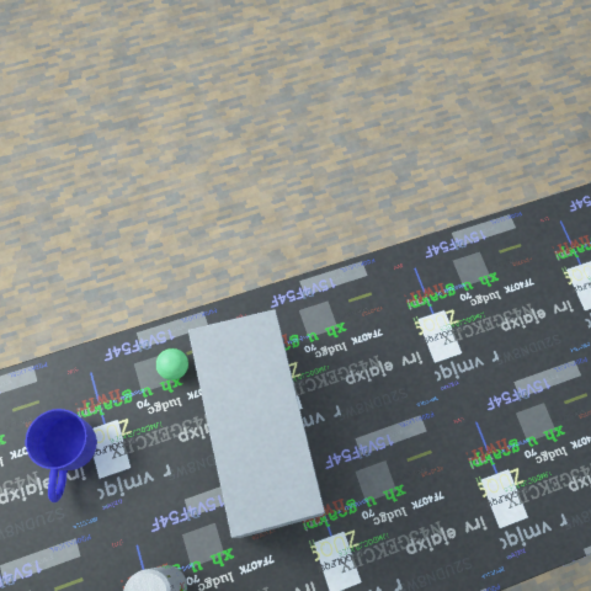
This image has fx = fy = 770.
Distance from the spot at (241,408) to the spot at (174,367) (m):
0.157
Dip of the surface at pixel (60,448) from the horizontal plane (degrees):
0
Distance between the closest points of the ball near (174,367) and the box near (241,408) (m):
0.019
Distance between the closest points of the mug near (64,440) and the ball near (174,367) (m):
0.111
